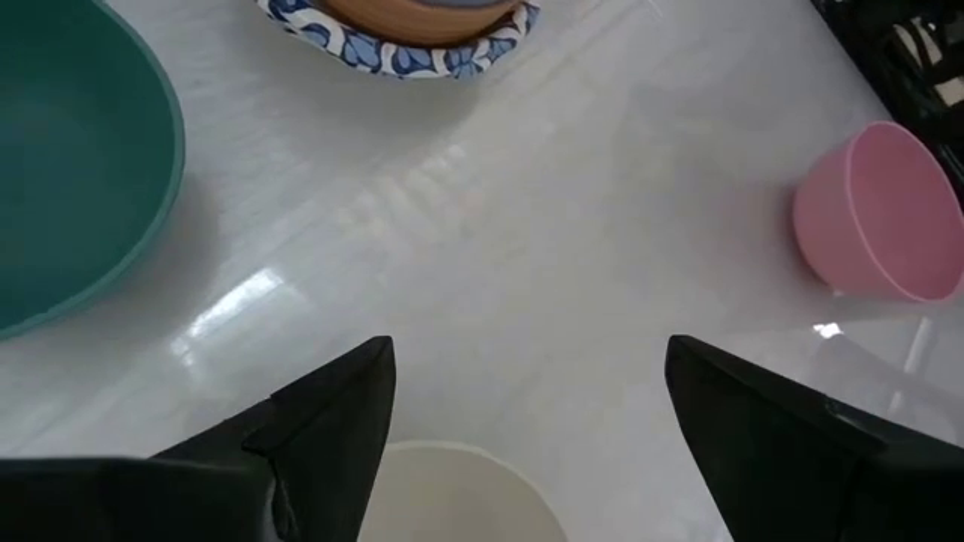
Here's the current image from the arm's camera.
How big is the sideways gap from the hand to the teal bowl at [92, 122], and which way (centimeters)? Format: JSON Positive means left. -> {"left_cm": 19.5}
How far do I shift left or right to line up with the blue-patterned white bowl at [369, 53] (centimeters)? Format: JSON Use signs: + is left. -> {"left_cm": 7.2}
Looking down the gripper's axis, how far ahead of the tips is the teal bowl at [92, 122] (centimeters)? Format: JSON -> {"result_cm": 14.0}
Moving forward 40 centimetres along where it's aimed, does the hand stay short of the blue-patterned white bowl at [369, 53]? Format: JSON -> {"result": false}
